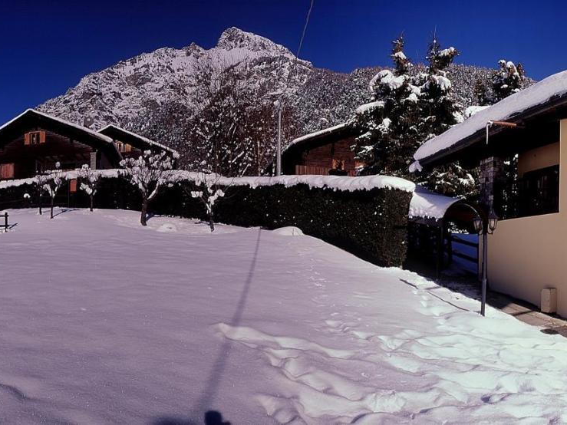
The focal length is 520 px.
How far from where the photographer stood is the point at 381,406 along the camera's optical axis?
5710 mm

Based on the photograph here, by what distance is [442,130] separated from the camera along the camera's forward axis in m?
26.3

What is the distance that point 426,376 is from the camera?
6.82 m

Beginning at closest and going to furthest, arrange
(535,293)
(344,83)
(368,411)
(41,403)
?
(41,403)
(368,411)
(535,293)
(344,83)

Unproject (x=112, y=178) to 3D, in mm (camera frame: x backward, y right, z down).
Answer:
(-30310, -10163, -2032)

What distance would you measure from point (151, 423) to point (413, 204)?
532 inches

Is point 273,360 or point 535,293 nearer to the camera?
point 273,360

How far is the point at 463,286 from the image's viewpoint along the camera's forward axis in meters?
15.4

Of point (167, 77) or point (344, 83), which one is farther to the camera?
point (344, 83)

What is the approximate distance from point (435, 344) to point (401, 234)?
27.1 ft

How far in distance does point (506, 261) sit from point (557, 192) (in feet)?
8.27

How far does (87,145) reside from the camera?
121 ft

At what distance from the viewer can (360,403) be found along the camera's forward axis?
5712 mm

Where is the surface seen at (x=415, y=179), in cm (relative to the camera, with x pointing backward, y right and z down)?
(-2621, 656, -167)

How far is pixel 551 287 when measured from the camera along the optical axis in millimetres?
12600

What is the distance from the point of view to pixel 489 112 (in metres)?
14.4

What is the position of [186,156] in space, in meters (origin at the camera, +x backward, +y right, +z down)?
(-42.56, -8.03, -4.67)

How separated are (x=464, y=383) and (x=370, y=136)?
21.1m

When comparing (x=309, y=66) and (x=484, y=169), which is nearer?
(x=484, y=169)

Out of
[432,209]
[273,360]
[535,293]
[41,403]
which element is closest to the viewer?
[41,403]

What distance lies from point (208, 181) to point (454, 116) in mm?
12749

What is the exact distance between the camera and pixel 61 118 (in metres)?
36.6

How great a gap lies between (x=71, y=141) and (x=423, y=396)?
36.0 meters
